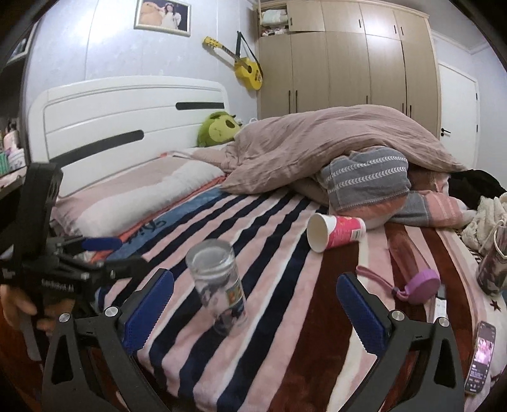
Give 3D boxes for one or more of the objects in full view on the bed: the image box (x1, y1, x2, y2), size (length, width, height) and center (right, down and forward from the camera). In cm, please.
- clear plastic cup: [186, 239, 247, 335], [5.9, 5.4, 12.9], [-4.3, 11.6, 23.6] cm

